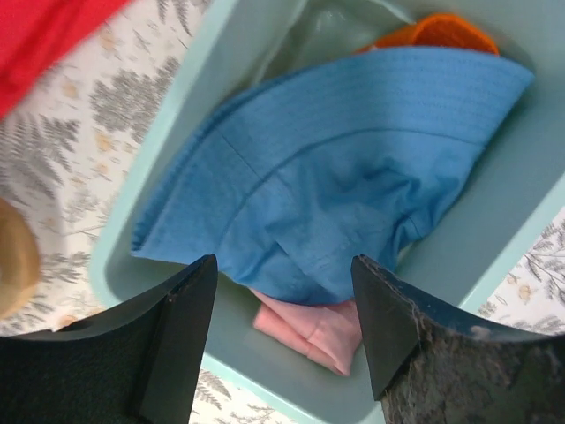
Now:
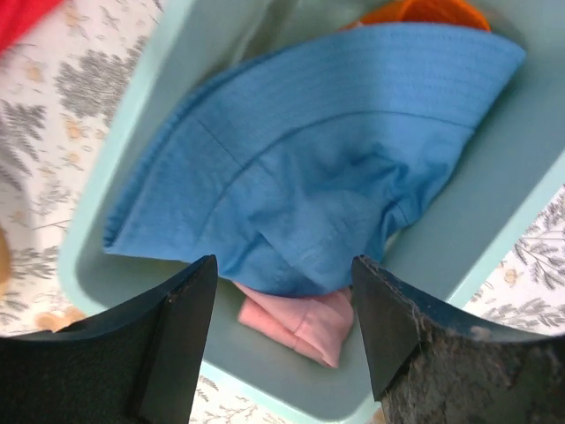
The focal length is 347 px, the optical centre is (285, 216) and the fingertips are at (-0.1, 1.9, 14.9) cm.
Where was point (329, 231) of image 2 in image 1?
[343, 242]
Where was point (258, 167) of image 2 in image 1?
[276, 179]
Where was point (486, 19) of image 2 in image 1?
[495, 43]
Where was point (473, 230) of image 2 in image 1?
[483, 242]
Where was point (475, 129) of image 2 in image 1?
[485, 146]
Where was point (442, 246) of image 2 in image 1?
[453, 258]
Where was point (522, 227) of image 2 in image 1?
[529, 240]
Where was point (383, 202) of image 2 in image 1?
[395, 215]
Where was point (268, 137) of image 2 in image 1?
[286, 151]
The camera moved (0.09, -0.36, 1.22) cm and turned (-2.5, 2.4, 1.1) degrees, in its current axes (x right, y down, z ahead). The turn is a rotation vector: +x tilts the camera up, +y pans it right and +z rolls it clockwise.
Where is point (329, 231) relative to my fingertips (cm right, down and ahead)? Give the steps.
Match in image 1: (343, 242)
Lens distortion: small
Without the rotation = (343, 242) rotated by (2.5, -2.4, -1.1) degrees = (328, 226)
Shift in y = 226 - 231 = -5 px, too small to triangulate
Depth by eye ≈ 24.0 cm
Right of the camera = (x - centre x) * depth / focal length = (329 - 285) * 24.0 / 347 = 3.0 cm
Down from the camera = (y - centre y) * depth / focal length = (231 - 216) * 24.0 / 347 = 1.0 cm
From the fingertips = (right, down, depth) - fingertips = (3.0, 1.0, 24.0) - (-0.1, 1.9, 14.9) = (3.1, -0.9, 9.1) cm
Would the fingertips close on that exact spot? no
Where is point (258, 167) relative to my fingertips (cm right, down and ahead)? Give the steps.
Match in image 1: (276, 179)
Lens distortion: small
Without the rotation = (276, 179) rotated by (2.5, -2.4, -1.1) degrees = (260, 164)
Shift in y = 164 - 167 = -3 px, too small to triangulate
Depth by eye ≈ 23.0 cm
Right of the camera = (x - centre x) * depth / focal length = (258 - 285) * 23.0 / 347 = -1.8 cm
Down from the camera = (y - centre y) * depth / focal length = (167 - 216) * 23.0 / 347 = -3.2 cm
From the fingertips = (right, down, depth) - fingertips = (-1.8, -3.2, 23.0) - (-0.1, 1.9, 14.9) = (-1.7, -5.1, 8.1) cm
Would the fingertips close on that exact spot? no
